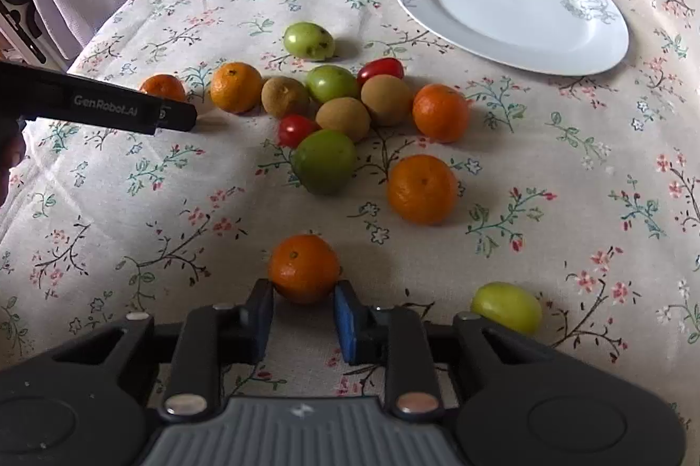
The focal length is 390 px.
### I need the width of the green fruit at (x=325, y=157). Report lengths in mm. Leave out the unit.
30

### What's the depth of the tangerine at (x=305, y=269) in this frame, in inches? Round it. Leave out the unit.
5

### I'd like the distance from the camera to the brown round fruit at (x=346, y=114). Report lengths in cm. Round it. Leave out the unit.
20

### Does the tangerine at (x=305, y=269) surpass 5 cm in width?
No.

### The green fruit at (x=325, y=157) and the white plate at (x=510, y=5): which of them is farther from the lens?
white plate

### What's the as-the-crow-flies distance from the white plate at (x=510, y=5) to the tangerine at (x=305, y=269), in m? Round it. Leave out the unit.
0.28

